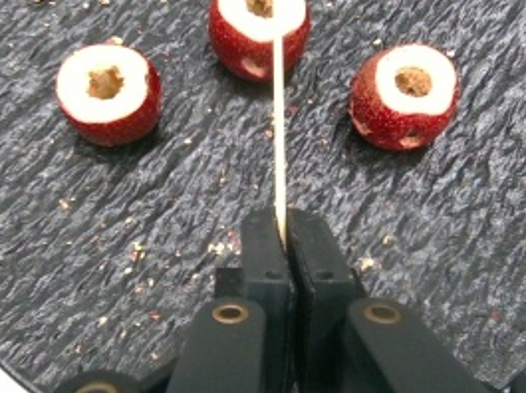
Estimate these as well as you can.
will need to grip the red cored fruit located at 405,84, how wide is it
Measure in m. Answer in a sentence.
The breadth of the red cored fruit located at 405,84 is about 0.029 metres.
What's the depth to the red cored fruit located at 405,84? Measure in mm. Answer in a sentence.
The estimated depth of the red cored fruit located at 405,84 from the camera is 126 millimetres.
